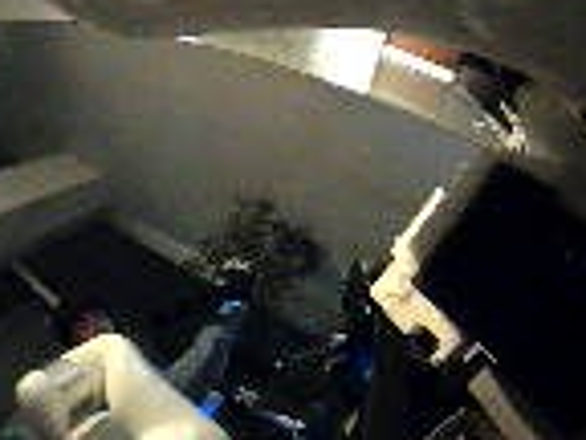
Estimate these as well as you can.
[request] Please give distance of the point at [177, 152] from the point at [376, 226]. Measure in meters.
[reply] 1.713 m
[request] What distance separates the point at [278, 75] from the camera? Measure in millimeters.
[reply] 1891 mm
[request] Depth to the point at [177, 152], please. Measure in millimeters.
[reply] 2472 mm
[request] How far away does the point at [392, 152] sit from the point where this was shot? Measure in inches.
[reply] 73.5 in
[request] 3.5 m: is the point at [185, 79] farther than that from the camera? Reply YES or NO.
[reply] NO
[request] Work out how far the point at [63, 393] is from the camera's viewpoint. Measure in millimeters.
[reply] 296 mm
